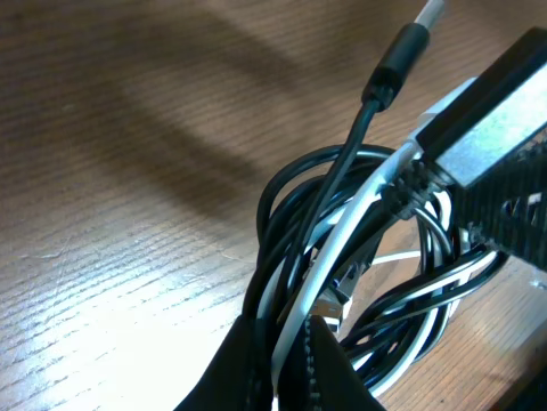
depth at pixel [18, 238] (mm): 149
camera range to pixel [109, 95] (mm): 159
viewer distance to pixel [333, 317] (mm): 108
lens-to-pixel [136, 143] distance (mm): 165
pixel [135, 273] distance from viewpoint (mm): 170
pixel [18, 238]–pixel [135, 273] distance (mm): 47
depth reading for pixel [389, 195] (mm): 98
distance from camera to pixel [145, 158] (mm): 168
